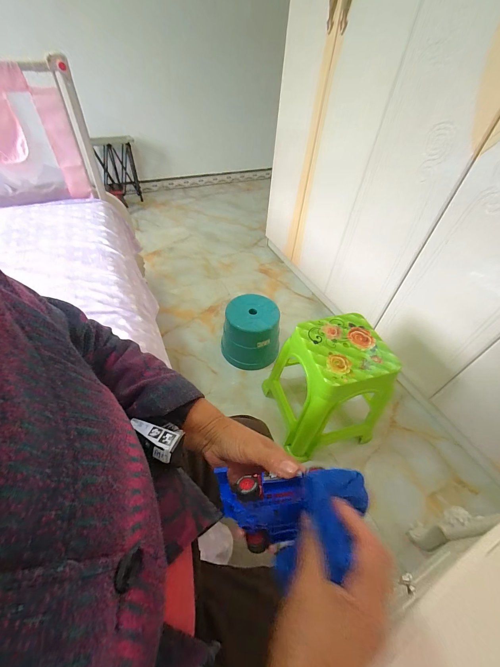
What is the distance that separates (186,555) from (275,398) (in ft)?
2.995

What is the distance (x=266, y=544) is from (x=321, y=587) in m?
0.093

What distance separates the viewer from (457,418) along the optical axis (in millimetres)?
1088

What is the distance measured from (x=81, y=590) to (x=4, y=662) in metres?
0.035

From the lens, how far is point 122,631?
164 mm

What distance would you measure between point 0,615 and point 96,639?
0.060 meters

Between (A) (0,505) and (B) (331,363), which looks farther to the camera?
(B) (331,363)

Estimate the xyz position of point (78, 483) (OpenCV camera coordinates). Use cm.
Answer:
(-11.0, 9.6, 17.1)

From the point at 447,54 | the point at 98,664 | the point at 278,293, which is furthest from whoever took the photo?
the point at 278,293

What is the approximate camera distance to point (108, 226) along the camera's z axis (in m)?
1.052

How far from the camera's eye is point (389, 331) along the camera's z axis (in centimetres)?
127.4

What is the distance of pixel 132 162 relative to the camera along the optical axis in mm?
2266

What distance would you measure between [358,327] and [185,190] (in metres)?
2.370

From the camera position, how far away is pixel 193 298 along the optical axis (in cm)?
159.2

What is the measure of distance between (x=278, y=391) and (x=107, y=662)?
1.031m

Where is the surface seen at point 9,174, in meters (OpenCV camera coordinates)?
(-0.925, -0.611, 1.028)

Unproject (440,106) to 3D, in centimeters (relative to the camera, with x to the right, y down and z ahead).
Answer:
(83.6, -99.6, 117.3)

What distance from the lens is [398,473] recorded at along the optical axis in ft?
3.353

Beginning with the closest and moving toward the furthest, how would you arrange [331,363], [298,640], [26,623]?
1. [26,623]
2. [298,640]
3. [331,363]

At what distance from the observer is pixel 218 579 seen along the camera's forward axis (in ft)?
1.203

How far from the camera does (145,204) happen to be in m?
2.291

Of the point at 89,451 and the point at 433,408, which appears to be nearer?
the point at 89,451

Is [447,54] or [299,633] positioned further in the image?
[447,54]
